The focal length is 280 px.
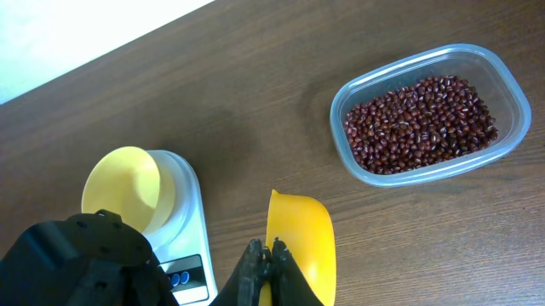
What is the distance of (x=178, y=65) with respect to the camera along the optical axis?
0.478 metres

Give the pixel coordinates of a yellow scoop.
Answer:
[303,234]

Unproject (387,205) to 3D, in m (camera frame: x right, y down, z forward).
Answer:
(0.132, 0.060, 0.312)

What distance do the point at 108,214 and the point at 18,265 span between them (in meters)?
0.065

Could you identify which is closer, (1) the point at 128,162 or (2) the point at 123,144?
(1) the point at 128,162

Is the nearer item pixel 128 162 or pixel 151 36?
pixel 128 162

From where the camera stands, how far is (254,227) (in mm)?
355

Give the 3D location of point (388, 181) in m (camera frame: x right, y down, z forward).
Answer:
(0.109, 0.027, 0.254)

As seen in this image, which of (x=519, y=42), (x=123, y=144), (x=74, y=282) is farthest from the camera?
(x=123, y=144)

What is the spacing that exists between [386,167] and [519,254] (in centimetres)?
14.8

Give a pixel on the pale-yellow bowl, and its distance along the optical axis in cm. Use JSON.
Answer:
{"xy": [123, 187], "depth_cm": 38.1}

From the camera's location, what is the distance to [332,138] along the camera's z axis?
0.354 m

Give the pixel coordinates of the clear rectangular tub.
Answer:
(513, 93)

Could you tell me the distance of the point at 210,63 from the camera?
0.456 metres

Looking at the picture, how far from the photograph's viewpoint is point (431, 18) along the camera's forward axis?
357 millimetres

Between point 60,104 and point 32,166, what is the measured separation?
13.0 cm

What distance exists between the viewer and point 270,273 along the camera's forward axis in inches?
2.99

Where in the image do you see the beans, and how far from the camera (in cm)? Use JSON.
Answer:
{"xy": [422, 115], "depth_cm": 28.6}

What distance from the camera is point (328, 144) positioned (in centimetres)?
35.4

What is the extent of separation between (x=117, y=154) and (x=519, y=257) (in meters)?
0.454

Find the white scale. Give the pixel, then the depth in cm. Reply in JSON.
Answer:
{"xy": [192, 229], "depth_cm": 35.7}

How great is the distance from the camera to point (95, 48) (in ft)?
1.769
